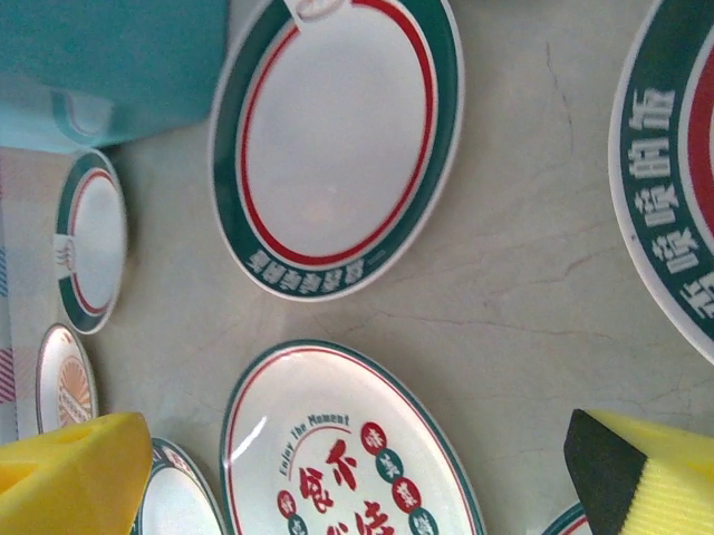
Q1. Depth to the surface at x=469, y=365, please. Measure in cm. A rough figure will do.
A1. 19 cm.

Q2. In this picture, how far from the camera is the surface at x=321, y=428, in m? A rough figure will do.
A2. 0.24 m.

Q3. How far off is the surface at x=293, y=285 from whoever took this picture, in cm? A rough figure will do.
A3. 24 cm.

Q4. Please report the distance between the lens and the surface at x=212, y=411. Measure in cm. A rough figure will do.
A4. 32 cm.

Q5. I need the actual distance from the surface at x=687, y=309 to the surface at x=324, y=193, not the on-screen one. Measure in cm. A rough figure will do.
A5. 17 cm.

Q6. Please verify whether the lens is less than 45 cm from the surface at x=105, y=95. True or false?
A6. True.

